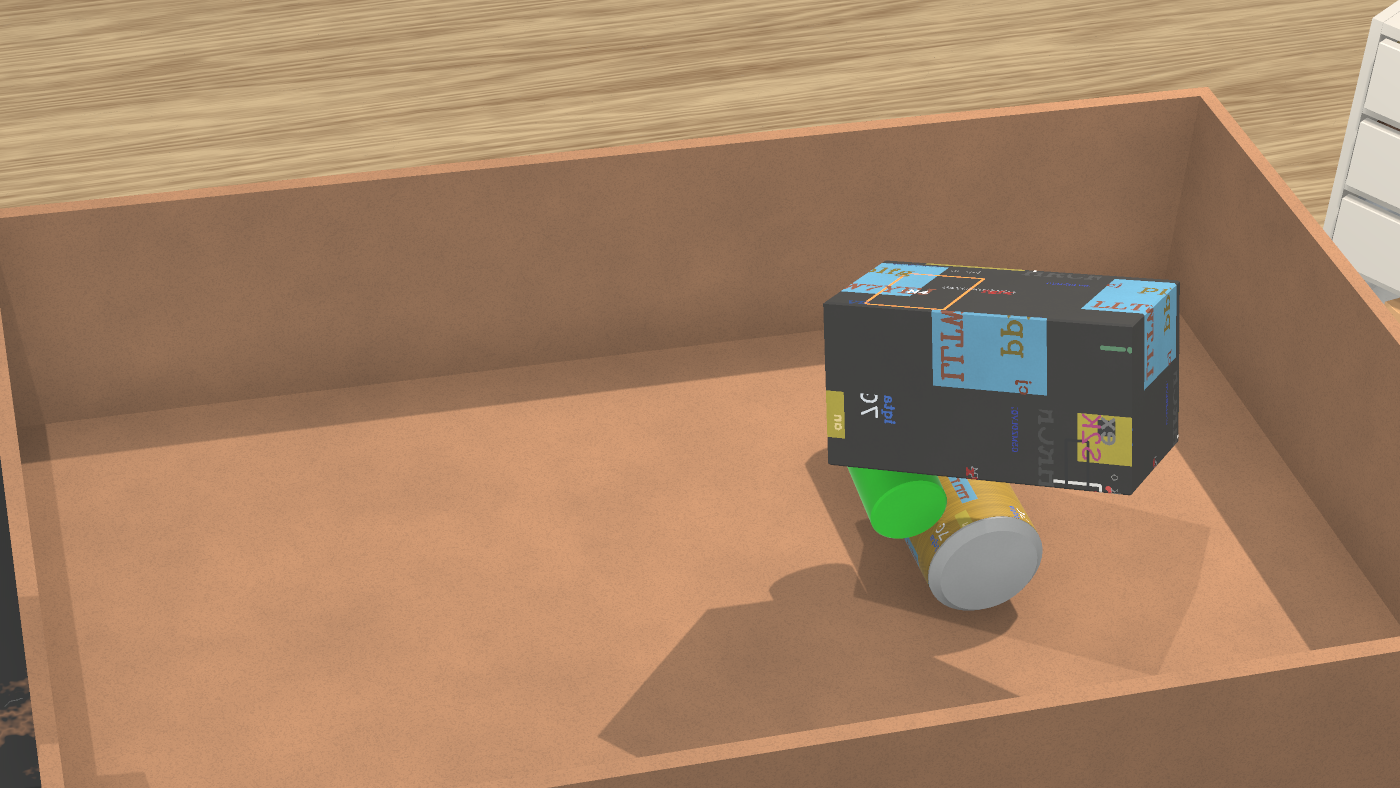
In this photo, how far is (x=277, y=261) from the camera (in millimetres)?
1259

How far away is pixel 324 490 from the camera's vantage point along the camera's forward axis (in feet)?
4.103

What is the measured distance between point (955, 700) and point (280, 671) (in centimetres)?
28.7

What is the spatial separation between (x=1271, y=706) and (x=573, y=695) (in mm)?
297

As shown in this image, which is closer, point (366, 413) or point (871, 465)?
point (871, 465)

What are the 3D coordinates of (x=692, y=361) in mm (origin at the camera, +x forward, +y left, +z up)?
(1346, 4, 16)

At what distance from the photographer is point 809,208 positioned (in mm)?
1325

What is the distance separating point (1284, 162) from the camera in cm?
319.6

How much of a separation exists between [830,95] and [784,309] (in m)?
1.929

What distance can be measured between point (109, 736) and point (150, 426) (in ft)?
0.677

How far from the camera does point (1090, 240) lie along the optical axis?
1.386 m

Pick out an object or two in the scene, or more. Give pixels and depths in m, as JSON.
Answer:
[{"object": "box", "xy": [1003, 375], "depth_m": 1.092}]

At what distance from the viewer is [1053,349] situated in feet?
3.542

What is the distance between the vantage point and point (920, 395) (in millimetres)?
1110

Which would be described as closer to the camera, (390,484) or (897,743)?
(897,743)

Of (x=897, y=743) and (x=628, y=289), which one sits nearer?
(x=897, y=743)

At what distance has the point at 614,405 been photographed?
1.314m

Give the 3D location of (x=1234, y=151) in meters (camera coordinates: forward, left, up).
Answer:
(1.320, -0.259, 0.118)
